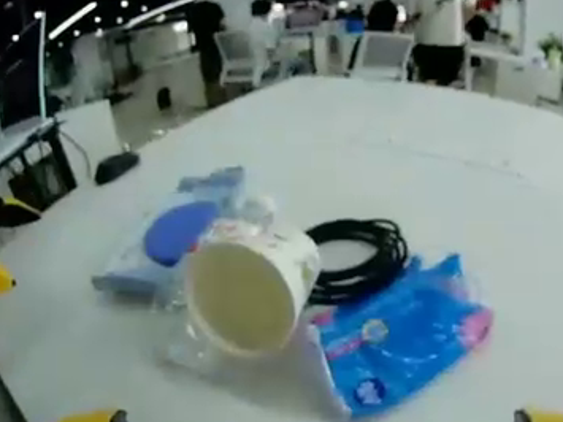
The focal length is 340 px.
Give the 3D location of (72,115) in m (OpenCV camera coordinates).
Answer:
(-1.302, -0.647, 1.750)

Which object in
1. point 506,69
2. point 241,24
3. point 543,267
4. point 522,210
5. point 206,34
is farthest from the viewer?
point 206,34

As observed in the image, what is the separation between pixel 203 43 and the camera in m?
3.212

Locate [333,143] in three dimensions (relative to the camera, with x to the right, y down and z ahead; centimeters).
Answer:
(8.3, -11.2, 54.2)

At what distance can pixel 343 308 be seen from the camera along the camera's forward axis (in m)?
0.245

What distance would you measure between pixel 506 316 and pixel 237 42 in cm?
306.7

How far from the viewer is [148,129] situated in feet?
12.836

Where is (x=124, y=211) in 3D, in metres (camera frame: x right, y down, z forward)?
(-0.224, -0.006, 0.446)

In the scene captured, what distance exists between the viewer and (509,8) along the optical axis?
11.662ft

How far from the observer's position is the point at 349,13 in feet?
13.232

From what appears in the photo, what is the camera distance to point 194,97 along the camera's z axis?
14.530 feet

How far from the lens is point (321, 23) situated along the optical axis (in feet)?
10.514

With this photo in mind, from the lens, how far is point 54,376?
0.218 m

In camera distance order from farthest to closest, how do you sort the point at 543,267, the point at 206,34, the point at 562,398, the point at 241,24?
the point at 206,34
the point at 241,24
the point at 543,267
the point at 562,398

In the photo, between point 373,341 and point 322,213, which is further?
point 322,213

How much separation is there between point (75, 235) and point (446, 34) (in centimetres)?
268.3

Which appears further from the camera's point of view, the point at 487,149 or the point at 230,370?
the point at 487,149

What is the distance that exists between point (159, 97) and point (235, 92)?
6.863ft

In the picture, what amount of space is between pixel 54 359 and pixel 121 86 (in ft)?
17.455

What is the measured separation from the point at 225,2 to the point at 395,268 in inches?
142.22

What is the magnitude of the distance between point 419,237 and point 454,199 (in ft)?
0.314

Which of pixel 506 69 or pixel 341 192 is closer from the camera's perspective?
pixel 341 192

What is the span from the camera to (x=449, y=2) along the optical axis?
196.8cm
